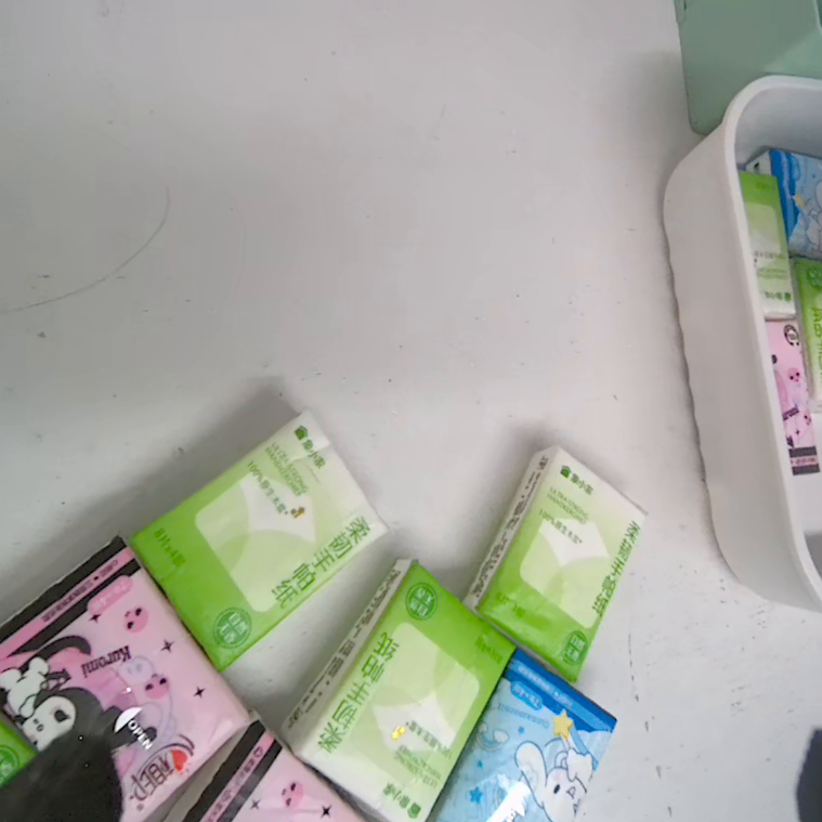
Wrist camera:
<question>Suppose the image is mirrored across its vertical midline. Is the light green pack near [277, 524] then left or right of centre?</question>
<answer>right</answer>
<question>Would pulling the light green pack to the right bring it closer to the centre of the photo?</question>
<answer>yes</answer>
